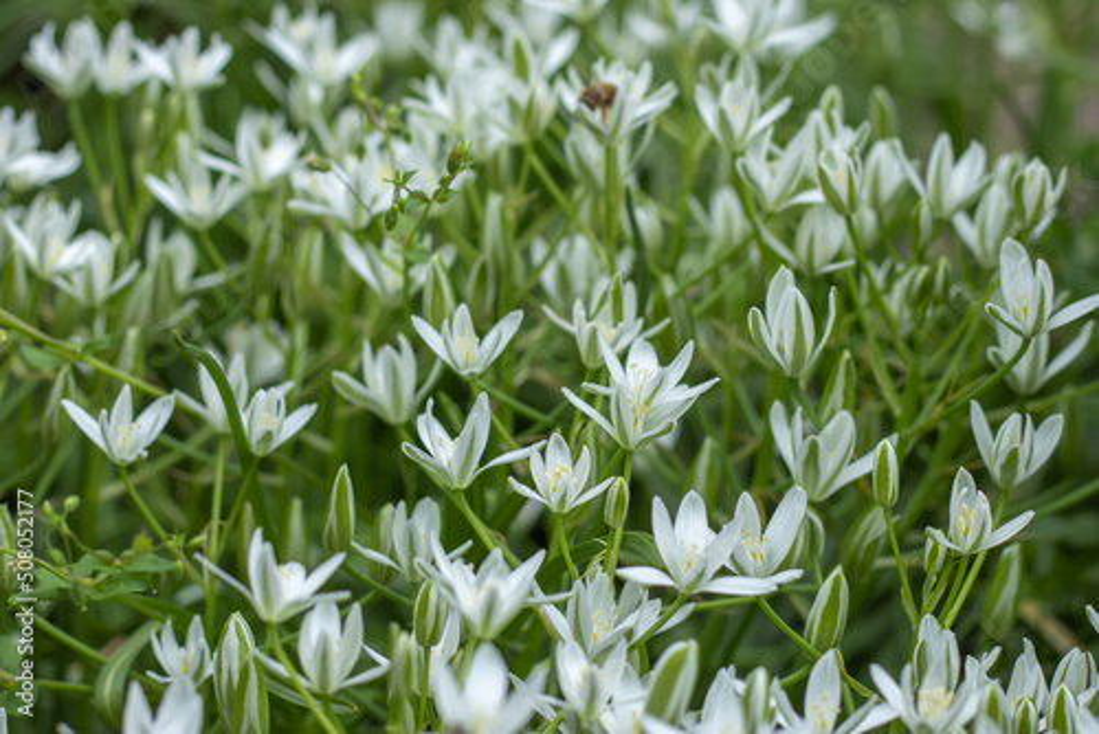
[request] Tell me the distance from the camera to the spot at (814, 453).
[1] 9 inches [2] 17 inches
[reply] 2
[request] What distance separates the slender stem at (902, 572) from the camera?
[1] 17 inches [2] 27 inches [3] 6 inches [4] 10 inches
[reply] 1
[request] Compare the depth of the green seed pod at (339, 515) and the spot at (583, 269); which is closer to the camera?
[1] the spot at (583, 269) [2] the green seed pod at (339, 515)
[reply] 2
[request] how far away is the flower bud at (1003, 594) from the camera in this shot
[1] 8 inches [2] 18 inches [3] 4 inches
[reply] 2
